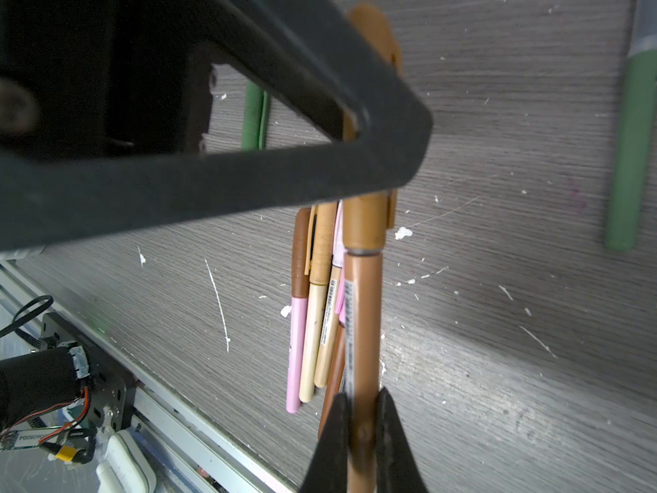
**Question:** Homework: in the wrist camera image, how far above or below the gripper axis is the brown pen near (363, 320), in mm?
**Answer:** up by 34

